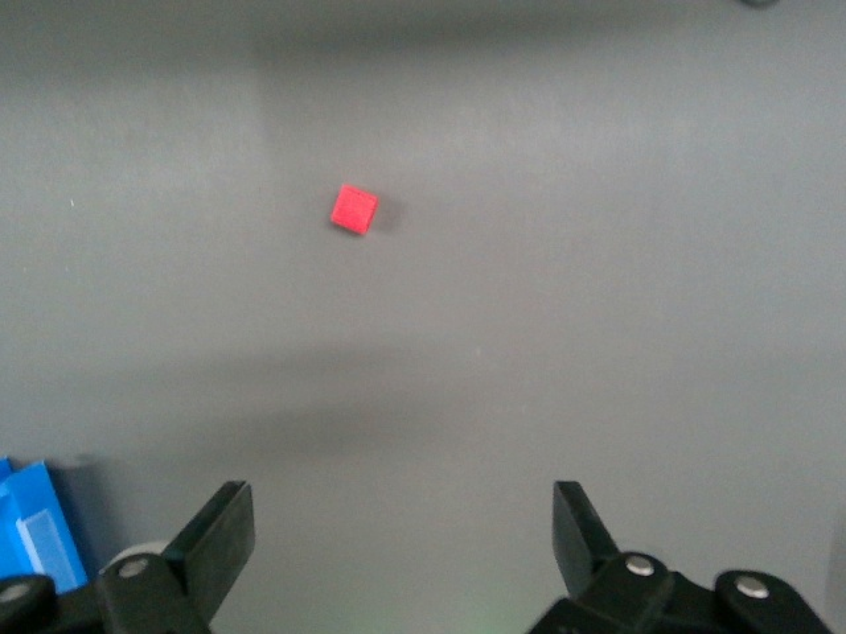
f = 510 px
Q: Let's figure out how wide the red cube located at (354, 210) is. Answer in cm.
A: around 4.0 centimeters
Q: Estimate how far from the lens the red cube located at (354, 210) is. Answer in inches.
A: around 19.7 inches
